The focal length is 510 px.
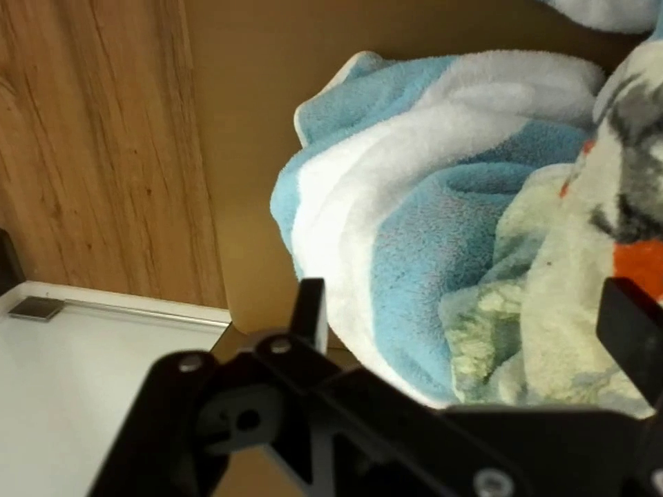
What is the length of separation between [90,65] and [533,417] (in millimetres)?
1074

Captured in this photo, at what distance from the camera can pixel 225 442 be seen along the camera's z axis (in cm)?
11.4

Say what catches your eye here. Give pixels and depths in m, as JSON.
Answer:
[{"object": "pale greenish towel", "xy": [569, 297], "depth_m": 0.169}]

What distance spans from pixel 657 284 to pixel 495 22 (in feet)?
0.73

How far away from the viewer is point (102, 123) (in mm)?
1033

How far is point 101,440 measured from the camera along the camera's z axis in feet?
3.16

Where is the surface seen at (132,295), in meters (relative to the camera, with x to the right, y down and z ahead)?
(-0.466, 0.112, 1.241)

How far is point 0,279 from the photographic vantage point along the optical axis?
125.0cm

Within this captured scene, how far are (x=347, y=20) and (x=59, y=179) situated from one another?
0.99 meters

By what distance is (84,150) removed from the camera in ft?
3.54

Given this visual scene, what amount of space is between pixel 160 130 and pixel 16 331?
0.60m

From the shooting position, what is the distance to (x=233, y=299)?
534mm

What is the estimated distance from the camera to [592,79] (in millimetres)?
297

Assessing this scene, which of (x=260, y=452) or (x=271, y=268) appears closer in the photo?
(x=260, y=452)

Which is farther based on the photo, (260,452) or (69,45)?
(69,45)

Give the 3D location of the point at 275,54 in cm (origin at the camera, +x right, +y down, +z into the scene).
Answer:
(-3.9, -14.0, 36.8)

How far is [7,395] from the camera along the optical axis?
1.05 metres

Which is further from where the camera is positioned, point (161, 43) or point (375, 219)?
point (161, 43)
